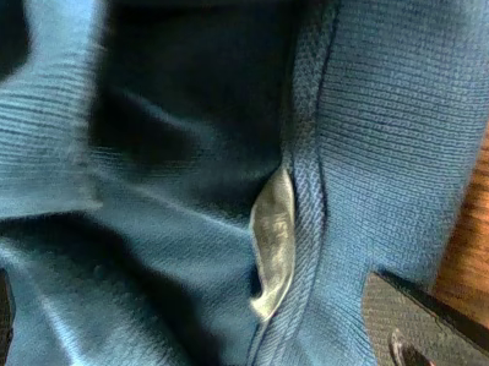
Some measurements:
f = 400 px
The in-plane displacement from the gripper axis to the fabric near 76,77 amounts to 1 in left and 2 in up.
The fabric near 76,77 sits 2 in from the gripper's fingertips.
